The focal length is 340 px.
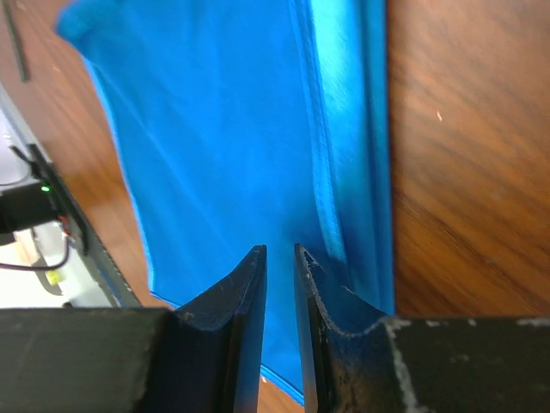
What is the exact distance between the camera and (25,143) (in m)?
0.583

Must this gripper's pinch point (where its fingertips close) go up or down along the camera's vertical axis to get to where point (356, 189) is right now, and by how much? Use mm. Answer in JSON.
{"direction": "up", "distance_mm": 26}

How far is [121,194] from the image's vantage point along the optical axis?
0.320 meters

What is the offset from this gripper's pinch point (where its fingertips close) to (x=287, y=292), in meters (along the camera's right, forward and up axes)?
(0.004, 0.029, -0.024)

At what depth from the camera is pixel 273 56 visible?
5.14 inches

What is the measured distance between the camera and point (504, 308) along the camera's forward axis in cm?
10.2

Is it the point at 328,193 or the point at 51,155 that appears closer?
the point at 328,193

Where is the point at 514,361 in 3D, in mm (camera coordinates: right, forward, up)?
(21, 31, -14)

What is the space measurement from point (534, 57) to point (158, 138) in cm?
20.0

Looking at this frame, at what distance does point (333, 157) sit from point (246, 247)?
0.294ft

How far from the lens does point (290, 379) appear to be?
203mm

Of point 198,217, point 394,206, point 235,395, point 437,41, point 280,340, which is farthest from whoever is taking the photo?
point 198,217

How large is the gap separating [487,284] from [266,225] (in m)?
0.100

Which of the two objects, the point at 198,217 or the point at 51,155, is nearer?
the point at 198,217

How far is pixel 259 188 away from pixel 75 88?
0.846ft

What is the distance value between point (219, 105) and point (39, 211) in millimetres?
452

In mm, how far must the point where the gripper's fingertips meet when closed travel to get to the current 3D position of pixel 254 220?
34

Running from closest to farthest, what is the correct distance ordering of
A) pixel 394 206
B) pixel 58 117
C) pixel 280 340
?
pixel 394 206
pixel 280 340
pixel 58 117

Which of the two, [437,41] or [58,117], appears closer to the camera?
[437,41]

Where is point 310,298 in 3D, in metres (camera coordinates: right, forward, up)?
(0.008, 0.089, -0.023)

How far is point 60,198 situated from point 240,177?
42.9cm

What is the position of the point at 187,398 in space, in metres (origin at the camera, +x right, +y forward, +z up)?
(-0.013, 0.046, -0.026)

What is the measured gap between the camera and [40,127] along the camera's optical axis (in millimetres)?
473

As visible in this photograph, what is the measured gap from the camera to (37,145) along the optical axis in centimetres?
53.4

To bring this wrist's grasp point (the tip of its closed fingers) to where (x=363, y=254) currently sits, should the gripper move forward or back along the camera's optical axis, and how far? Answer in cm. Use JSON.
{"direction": "back", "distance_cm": 2.3}

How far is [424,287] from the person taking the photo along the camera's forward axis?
12.0 centimetres

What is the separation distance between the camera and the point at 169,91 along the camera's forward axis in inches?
7.62
